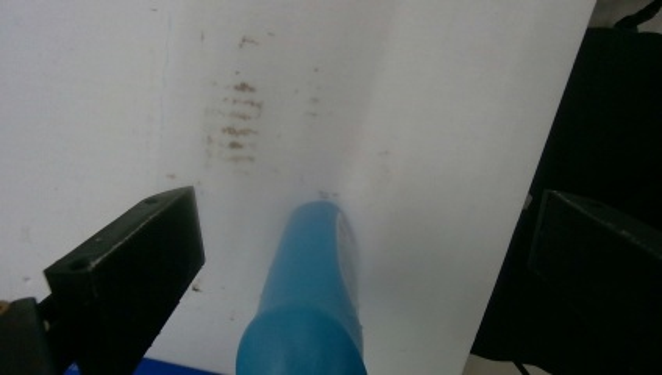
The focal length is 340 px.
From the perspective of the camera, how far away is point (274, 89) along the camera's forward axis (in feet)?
0.847

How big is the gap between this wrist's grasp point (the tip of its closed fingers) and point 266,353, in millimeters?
65

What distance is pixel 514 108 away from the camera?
25.7 cm

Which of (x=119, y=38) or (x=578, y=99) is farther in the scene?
(x=578, y=99)

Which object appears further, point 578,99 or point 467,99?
point 578,99

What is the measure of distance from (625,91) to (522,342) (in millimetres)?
300

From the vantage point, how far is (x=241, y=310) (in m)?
0.304

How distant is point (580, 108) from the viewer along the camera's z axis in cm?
33.4

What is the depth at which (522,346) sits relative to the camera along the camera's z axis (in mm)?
410

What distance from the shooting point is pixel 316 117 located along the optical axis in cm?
26.2

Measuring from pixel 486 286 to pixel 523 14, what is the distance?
0.710 feet

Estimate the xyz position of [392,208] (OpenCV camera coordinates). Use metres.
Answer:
(0.050, 0.017, 0.278)

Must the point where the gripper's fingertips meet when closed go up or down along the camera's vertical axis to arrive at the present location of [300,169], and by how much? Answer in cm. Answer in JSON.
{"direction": "up", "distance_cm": 2.2}

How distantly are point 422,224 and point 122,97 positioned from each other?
0.259m

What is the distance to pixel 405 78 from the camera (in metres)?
0.254

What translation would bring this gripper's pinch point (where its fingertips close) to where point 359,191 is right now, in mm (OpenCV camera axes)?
(14, -5, 162)

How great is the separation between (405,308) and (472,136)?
15.8 cm

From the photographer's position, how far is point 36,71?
25.9cm

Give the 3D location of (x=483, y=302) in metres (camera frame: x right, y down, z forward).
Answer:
(0.134, 0.101, 0.297)

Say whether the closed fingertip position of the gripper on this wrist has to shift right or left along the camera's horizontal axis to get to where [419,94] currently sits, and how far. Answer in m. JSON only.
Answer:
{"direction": "right", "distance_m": 0.057}

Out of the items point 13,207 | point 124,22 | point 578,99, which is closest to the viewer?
point 124,22

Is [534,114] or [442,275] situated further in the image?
[442,275]

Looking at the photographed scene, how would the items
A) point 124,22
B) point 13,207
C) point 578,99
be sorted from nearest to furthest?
1. point 124,22
2. point 13,207
3. point 578,99

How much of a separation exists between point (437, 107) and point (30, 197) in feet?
1.128

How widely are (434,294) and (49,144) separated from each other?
34.5 centimetres

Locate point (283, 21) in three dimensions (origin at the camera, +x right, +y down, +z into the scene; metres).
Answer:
(-0.035, -0.122, 0.247)

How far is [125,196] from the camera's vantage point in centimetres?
28.2
